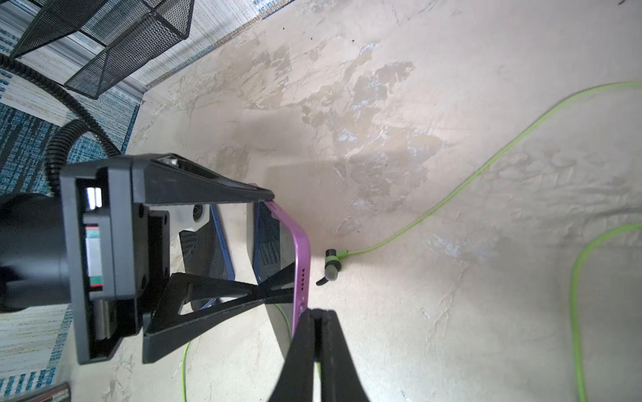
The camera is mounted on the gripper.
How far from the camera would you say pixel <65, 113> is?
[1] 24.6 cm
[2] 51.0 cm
[2] 51.0 cm
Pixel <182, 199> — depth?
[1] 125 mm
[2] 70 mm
[1] 125 mm
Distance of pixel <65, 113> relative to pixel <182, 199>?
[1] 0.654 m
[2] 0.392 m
[1] 0.654 m
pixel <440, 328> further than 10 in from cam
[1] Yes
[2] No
[2] No
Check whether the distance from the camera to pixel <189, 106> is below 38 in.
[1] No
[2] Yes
[2] Yes
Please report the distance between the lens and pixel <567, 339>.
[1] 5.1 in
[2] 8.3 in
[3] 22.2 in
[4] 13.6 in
[1] 5.1 in
